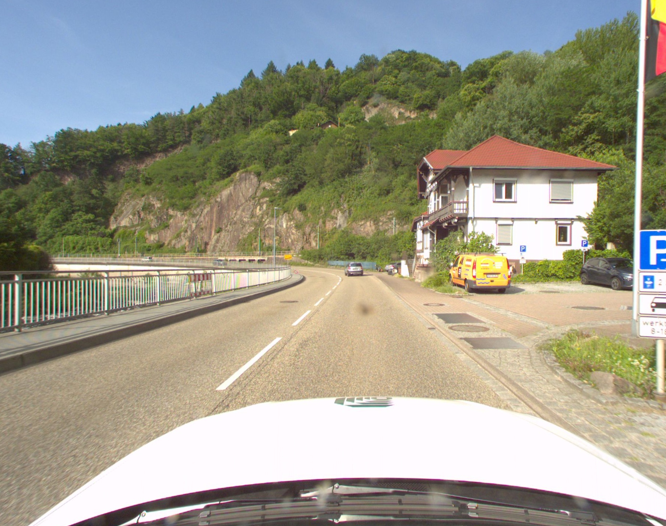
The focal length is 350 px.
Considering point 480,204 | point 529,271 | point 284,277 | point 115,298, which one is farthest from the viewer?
point 284,277

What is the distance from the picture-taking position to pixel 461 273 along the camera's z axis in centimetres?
1772

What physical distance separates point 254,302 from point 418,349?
10812 millimetres

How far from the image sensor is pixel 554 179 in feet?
73.4

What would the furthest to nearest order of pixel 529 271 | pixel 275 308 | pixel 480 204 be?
pixel 480 204 > pixel 529 271 > pixel 275 308

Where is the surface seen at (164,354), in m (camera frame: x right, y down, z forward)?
(-2.96, 1.61, 6.54)

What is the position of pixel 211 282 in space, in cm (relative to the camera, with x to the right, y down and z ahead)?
(-538, 87, 1636)

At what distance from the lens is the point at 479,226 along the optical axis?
75.6 ft

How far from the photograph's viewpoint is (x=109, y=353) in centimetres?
678

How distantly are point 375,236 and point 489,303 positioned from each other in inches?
2031

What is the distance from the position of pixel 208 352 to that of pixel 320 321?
3888mm

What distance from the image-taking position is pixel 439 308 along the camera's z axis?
11.8 metres

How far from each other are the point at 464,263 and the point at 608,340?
40.8ft

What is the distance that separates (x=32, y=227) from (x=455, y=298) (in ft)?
197

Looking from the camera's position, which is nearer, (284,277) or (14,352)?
(14,352)

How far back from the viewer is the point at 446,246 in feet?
72.8

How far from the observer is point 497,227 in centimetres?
2292

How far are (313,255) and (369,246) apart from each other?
17519 millimetres

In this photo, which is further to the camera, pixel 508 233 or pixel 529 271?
pixel 508 233

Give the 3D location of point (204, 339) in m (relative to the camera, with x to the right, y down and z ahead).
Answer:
(-2.74, 1.63, 7.90)

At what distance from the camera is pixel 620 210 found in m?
19.0

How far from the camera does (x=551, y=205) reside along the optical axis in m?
22.5

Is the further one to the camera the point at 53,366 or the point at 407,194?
the point at 407,194
